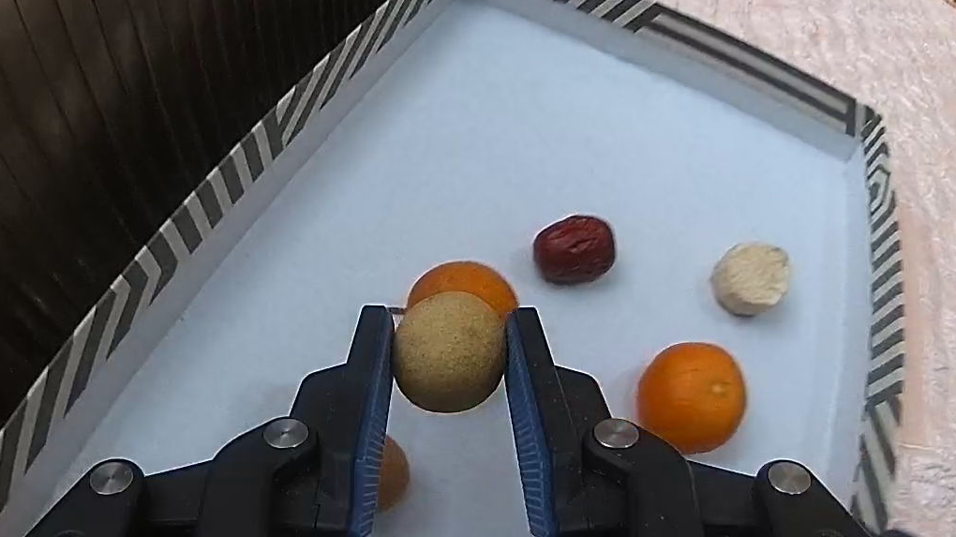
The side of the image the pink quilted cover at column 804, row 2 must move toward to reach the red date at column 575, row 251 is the left.
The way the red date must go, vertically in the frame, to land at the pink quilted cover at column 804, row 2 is up.
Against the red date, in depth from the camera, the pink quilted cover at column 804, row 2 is farther.
